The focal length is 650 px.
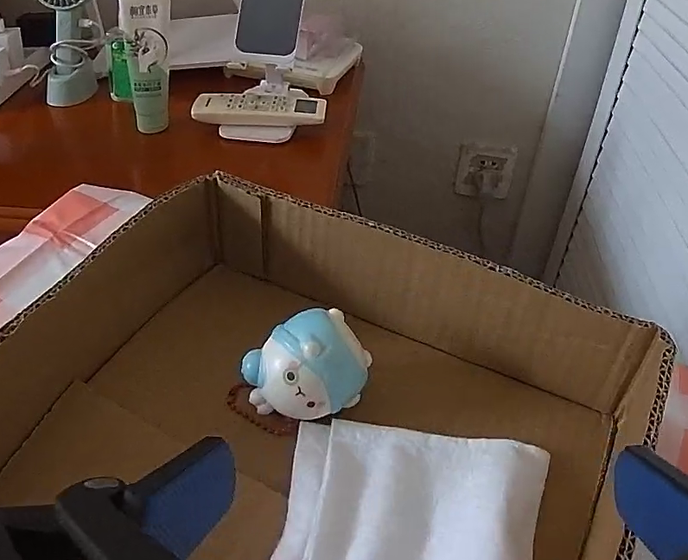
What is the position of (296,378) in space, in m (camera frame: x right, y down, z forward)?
(-0.020, 0.040, 0.263)

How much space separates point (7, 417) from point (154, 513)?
18.3cm

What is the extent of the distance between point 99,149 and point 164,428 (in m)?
0.409

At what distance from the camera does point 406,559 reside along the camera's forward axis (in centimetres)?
22.5

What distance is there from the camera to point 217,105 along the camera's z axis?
61.9cm

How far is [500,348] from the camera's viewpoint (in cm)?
30.7

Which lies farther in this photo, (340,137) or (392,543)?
(340,137)

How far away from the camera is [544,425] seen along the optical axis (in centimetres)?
29.3

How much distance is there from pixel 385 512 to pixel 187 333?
0.143 meters

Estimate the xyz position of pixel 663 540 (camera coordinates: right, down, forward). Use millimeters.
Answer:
(65, 54, 114)

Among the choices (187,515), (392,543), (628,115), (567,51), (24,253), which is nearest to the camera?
(187,515)

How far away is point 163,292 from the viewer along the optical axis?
0.336 meters

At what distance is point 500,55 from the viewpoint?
819mm

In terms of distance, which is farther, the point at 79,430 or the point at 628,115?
the point at 628,115

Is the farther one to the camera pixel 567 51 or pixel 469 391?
pixel 567 51

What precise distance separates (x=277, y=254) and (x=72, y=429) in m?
0.140

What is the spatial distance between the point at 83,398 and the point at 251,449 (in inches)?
3.39

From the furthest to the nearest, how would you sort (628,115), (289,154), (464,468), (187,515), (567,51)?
(567,51), (628,115), (289,154), (464,468), (187,515)

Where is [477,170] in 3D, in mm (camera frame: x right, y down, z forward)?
(196, -163, 935)

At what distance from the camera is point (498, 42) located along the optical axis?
808 mm

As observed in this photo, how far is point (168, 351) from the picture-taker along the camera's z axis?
317mm

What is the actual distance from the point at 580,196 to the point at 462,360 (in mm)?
630

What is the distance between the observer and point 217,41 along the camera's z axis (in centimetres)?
71.4
